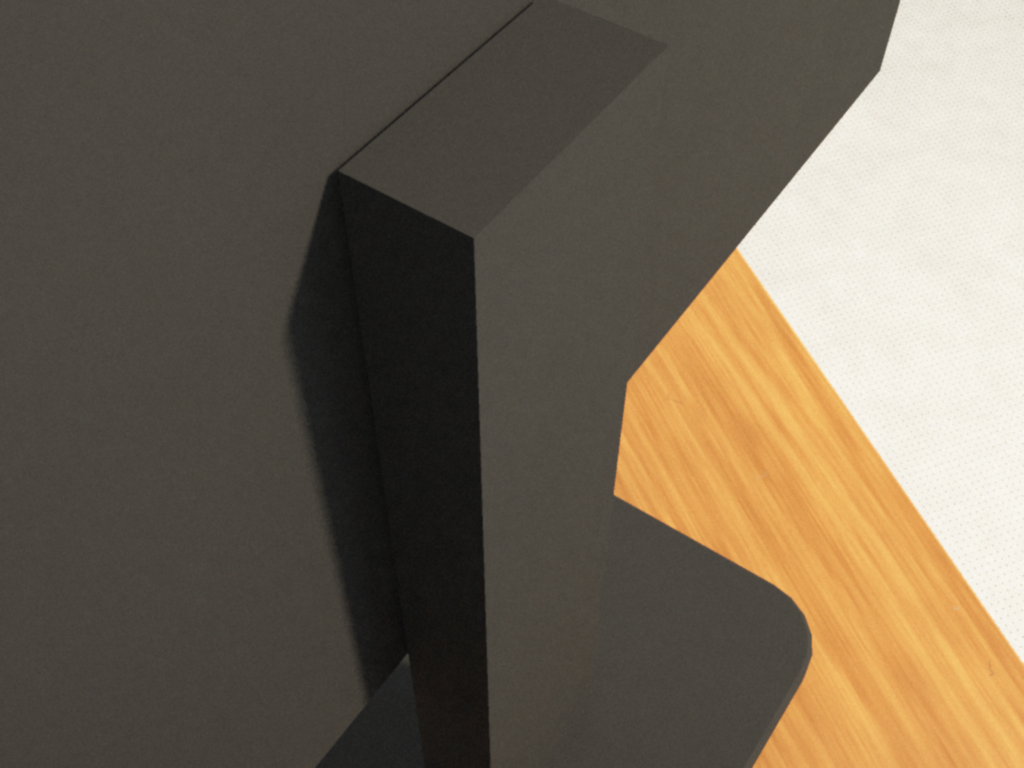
What's the camera's distance to point (598, 731)?
40.7 cm

Given 30 cm, is point (723, 229) nearer the camera than that? Answer yes or no.
no

How far apart are point (657, 76) and point (343, 652) in real space, point to point?
14.7 cm

